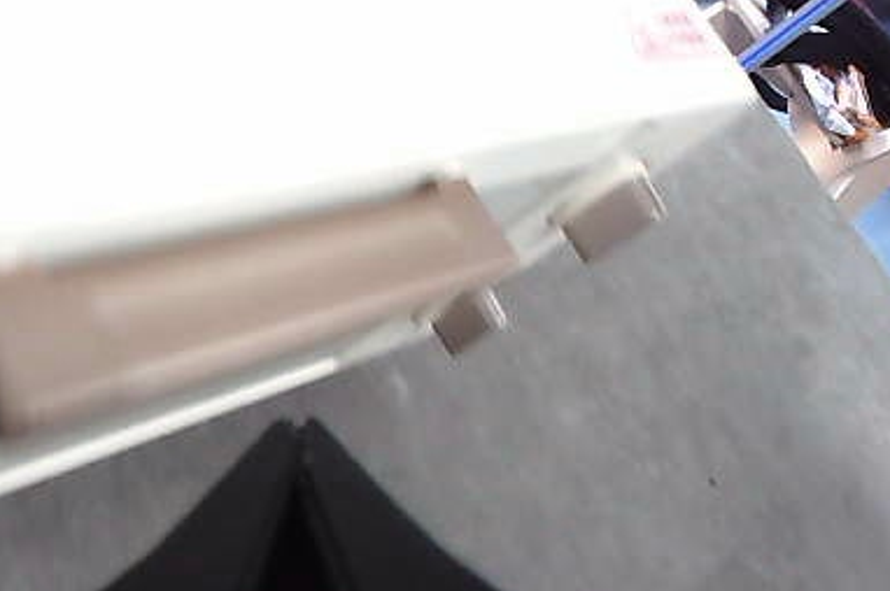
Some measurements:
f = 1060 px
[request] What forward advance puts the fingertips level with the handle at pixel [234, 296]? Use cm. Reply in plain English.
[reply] Along the gripper's pointing direction, the handle at pixel [234, 296] lies ahead of the fingertips by 7.5 centimeters.
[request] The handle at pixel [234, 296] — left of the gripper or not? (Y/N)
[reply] Y.
